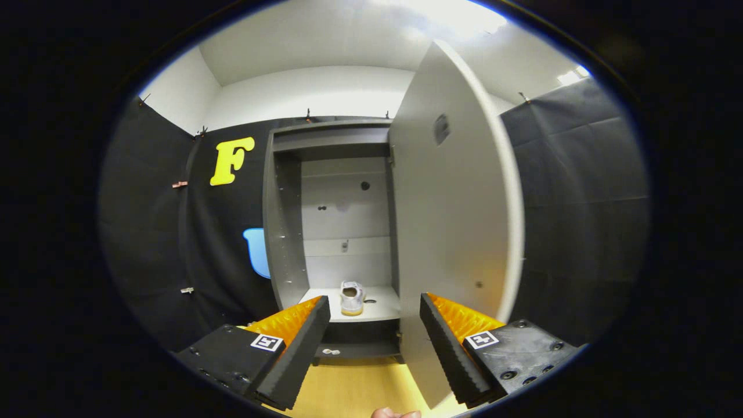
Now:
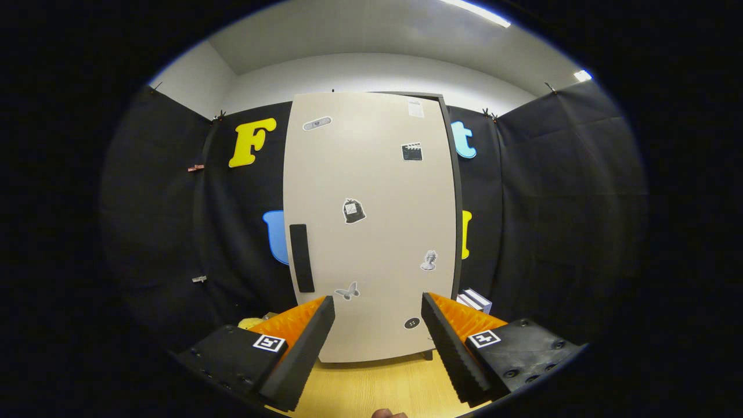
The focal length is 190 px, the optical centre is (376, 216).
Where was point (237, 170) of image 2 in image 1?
[218, 188]
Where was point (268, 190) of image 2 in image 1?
[247, 208]
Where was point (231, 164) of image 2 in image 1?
[212, 182]
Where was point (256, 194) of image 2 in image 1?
[236, 211]
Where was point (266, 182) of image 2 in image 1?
[246, 200]
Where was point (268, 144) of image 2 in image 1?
[247, 163]
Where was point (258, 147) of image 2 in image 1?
[237, 167]
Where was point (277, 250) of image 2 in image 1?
[258, 265]
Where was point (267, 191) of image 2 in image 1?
[246, 209]
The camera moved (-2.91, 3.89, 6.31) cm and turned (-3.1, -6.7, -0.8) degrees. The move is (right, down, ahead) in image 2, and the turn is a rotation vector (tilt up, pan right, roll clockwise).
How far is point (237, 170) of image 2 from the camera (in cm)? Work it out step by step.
Same point in image 1: (218, 188)
Lens distortion: too large to triangulate
Depth by eye ~ 71.5 cm
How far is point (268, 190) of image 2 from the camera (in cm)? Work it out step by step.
Same point in image 1: (247, 208)
Lens distortion: too large to triangulate
Depth by eye ~ 73.9 cm
